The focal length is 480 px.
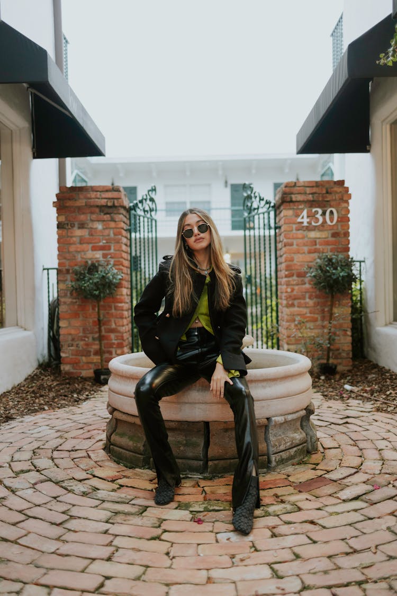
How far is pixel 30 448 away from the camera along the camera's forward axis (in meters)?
3.66

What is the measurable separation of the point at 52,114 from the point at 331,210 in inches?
151

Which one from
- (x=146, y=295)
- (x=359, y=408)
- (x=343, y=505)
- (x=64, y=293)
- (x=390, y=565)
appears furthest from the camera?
(x=64, y=293)

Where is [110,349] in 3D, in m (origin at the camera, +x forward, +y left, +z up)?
(6.24, 1.14, -0.67)

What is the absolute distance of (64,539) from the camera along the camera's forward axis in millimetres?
2311

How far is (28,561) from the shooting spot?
2.12 metres

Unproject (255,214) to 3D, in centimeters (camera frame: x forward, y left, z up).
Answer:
(684, -82, 119)

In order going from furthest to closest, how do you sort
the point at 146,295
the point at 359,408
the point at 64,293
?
1. the point at 64,293
2. the point at 359,408
3. the point at 146,295

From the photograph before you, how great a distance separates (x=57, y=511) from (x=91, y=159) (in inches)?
591

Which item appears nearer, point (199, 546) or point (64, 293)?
point (199, 546)

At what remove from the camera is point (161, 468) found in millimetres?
2820

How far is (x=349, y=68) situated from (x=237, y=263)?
13.6 meters

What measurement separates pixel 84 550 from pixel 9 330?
14.4ft

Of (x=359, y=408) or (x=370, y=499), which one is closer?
(x=370, y=499)

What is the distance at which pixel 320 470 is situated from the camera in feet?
10.3

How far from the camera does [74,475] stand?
10.3ft

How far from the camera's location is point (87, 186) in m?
6.31

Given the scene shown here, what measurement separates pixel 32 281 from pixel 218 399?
4277 mm

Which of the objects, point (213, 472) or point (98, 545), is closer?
point (98, 545)

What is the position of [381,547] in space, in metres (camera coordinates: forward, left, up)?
(2.19, -0.83, -1.13)

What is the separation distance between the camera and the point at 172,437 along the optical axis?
3131 mm

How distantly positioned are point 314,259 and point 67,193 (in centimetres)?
335

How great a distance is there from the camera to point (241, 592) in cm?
191
